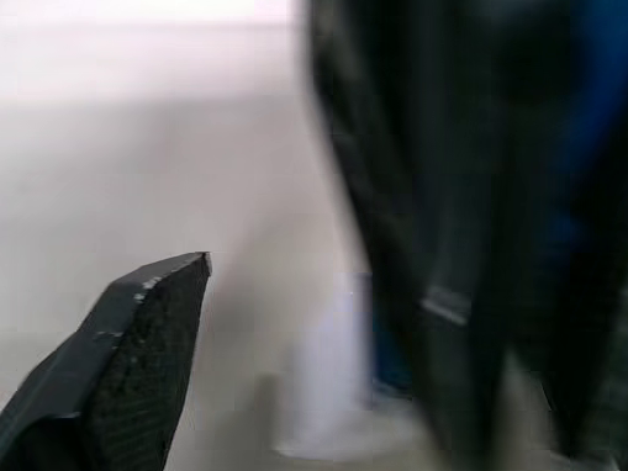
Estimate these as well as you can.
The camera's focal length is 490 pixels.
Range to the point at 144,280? 74 millimeters.
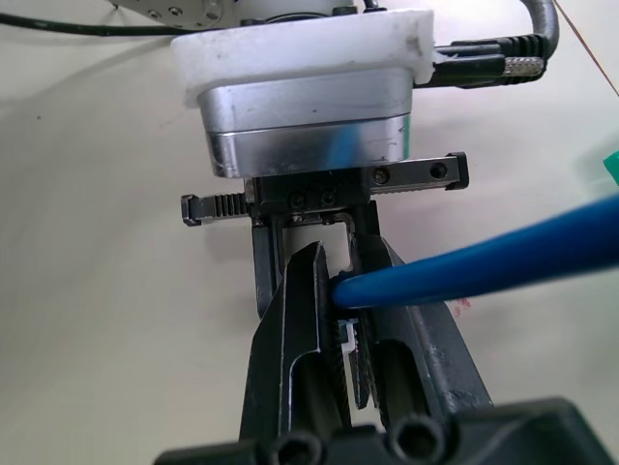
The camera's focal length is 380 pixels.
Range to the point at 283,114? 76 millimeters.
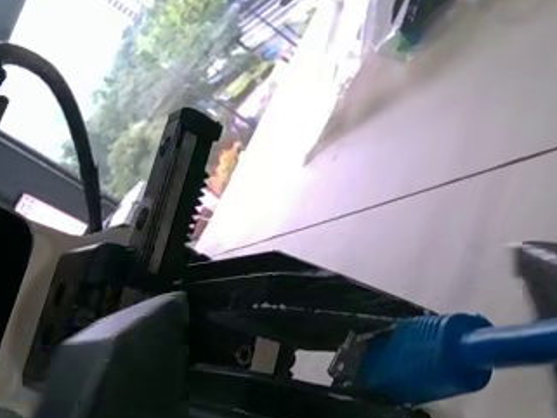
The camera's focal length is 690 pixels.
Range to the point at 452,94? 434 millimeters.
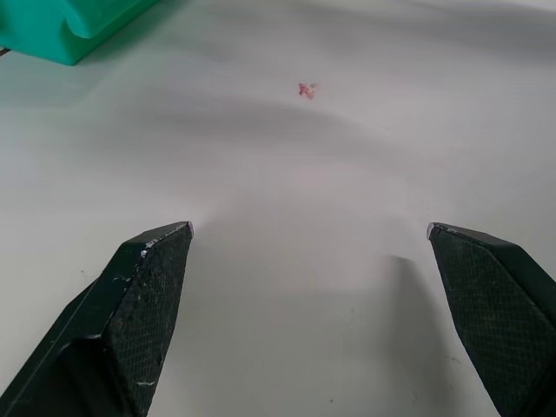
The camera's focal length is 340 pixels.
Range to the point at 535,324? 61 millimeters.
